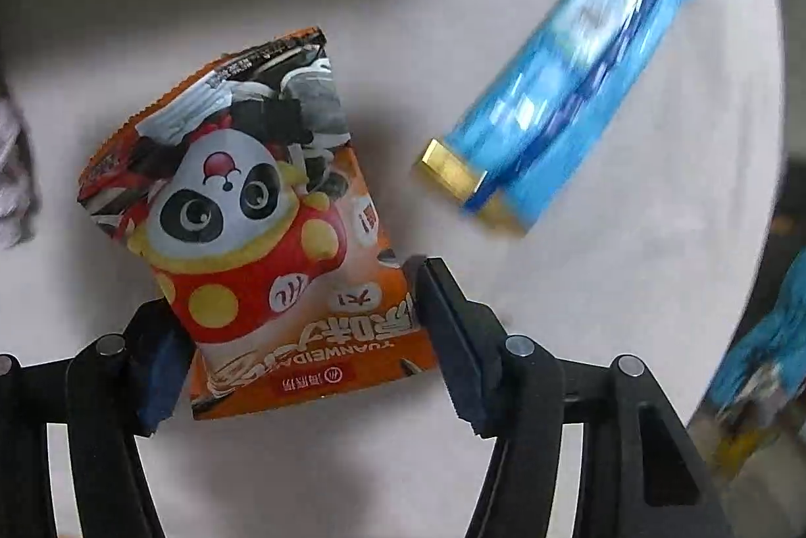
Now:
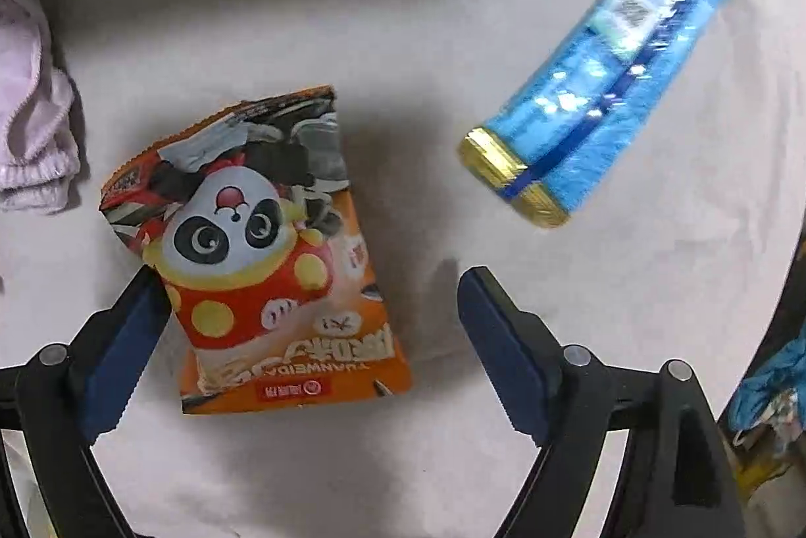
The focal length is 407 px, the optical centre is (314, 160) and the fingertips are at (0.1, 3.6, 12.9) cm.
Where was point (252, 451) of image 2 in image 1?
[230, 467]
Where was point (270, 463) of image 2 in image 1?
[252, 479]
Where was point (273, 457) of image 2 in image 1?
[256, 472]
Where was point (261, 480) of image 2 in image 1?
[243, 499]
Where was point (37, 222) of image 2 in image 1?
out of view
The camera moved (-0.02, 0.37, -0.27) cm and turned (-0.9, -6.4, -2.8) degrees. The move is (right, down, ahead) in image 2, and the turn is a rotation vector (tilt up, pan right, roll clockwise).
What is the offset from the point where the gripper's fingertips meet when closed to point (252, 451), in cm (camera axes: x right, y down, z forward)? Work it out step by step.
Match in image 1: (230, 467)
Lens distortion: too large to triangulate
Depth by eye ≈ 14.3 cm
Right of the camera ≈ -2.7 cm
Down from the camera ≈ 12.7 cm
Offset = (right, down, depth) - fingertips = (-2.7, 12.7, 14.3) - (0.1, 3.6, 12.9) = (-2.8, 9.1, 1.4) cm
Between the fingers? no
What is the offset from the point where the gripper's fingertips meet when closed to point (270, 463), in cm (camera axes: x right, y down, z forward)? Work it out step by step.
Match in image 1: (252, 479)
Lens distortion: too large to triangulate
Depth by eye ≈ 14.4 cm
Right of the camera ≈ -2.0 cm
Down from the camera ≈ 13.6 cm
Offset = (right, down, depth) - fingertips = (-2.0, 13.6, 14.4) - (0.1, 3.6, 12.9) = (-2.1, 10.0, 1.5) cm
Between the fingers? no
